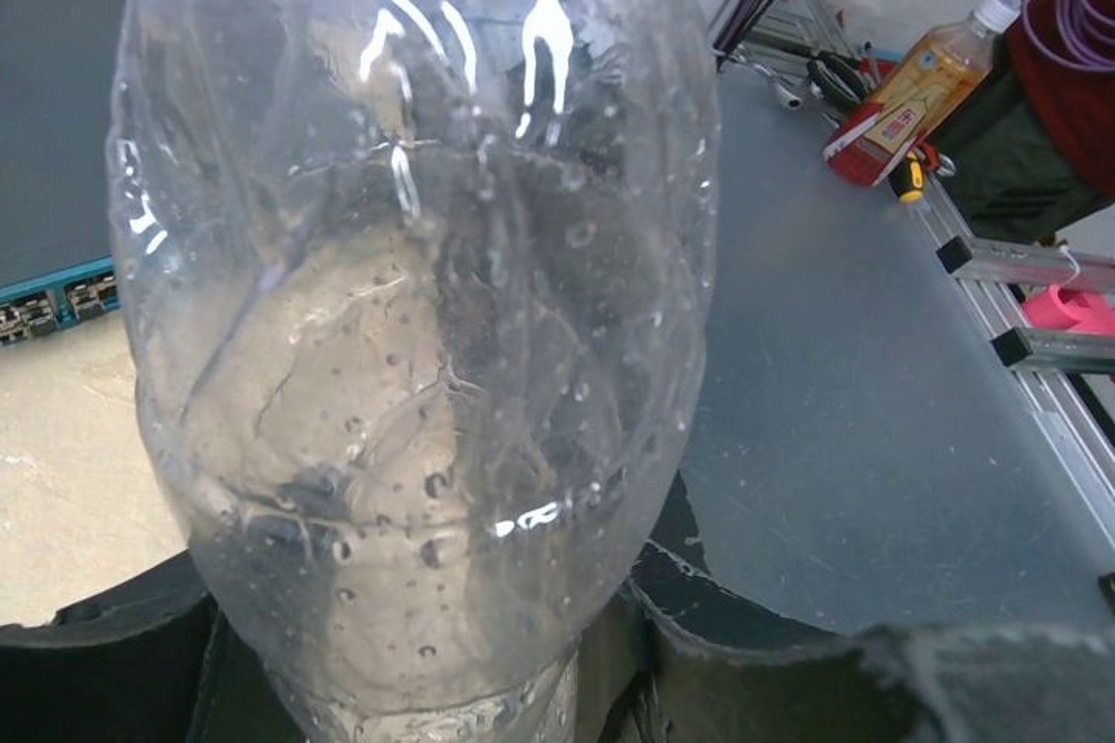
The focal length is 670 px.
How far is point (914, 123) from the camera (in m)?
0.66
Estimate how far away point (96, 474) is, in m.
0.33
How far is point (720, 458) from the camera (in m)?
0.46
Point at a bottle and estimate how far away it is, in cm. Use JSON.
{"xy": [942, 68], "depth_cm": 61.7}
